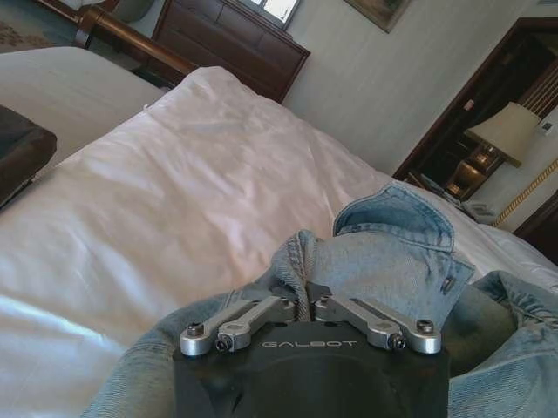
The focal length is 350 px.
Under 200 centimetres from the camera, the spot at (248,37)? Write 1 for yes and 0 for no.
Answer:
0
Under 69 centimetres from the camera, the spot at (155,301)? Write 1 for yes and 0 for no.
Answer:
1
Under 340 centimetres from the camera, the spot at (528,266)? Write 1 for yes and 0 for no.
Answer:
1
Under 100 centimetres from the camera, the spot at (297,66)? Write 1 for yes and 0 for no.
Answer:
0
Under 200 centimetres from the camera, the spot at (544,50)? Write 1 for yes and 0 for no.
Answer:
0
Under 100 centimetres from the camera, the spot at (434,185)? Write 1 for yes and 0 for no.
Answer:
0
